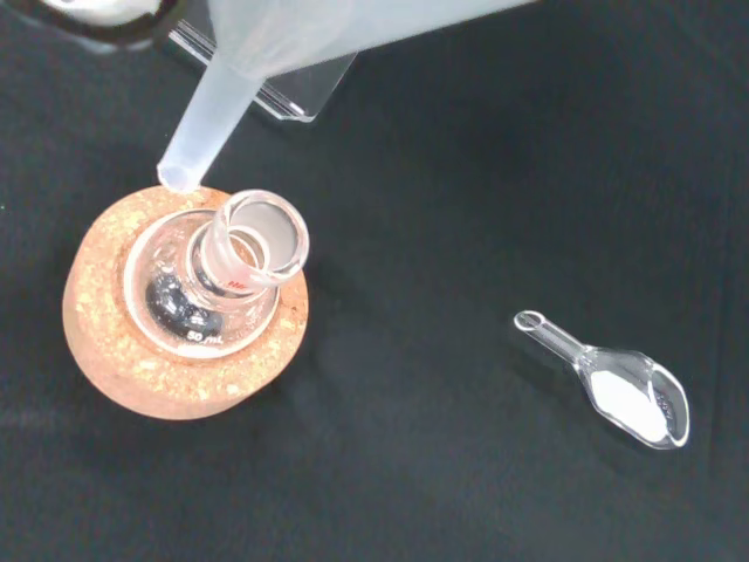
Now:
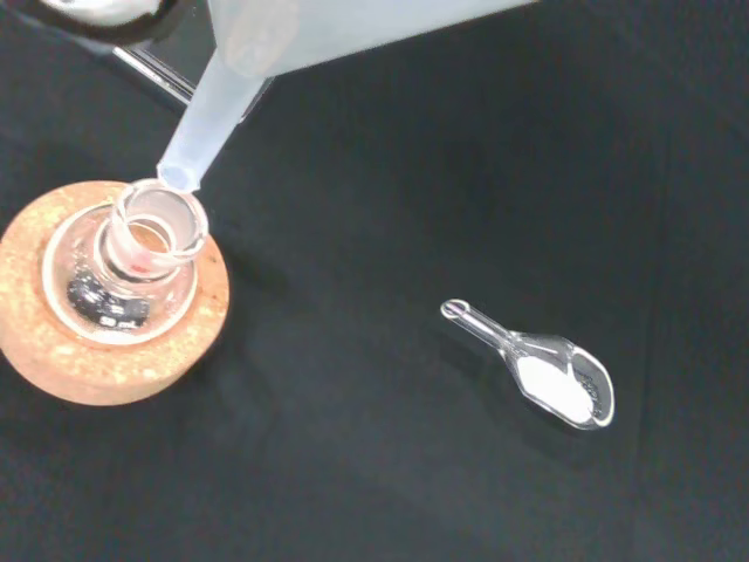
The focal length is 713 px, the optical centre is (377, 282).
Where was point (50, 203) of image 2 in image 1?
[129, 207]
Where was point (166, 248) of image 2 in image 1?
[256, 263]
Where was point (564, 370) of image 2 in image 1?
[643, 388]
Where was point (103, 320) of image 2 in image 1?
[190, 334]
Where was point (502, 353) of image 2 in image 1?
[576, 367]
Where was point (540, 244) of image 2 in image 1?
[609, 251]
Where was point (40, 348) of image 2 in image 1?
[122, 362]
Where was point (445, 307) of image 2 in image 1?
[518, 318]
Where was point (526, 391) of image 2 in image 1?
[599, 407]
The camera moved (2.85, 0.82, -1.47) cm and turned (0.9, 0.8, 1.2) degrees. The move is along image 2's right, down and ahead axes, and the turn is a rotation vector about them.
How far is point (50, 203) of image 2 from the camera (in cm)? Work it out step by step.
Same point in image 1: (129, 207)
Lens distortion: small
Without the rotation = (129, 207) rotated by (-0.9, -0.8, -1.2) degrees = (117, 223)
Disparity in x = 117 - 50 = 67 px
Pixels from centre = 117 - 377 = -260 px
Depth = (focal length * move right - pixels from centre * move ahead) / disparity = (713 * 2.85 - (-260) * (-1.47)) / 67 = (2032.05 - 382.2) / 67 = 1649.85 / 67 = 24.6 cm
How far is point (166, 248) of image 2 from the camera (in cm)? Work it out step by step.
Same point in image 1: (256, 263)
Lens distortion: small
Without the rotation = (256, 263) rotated by (-0.9, -0.8, -1.2) degrees = (246, 277)
Disparity in x = 246 - 166 = 80 px
Pixels from centre = 246 - 377 = -131 px
Depth = (focal length * move right - pixels from centre * move ahead) / disparity = (713 * 2.85 - (-131) * (-1.47)) / 80 = (2032.05 - 192.57) / 80 = 1839.48 / 80 = 23.0 cm
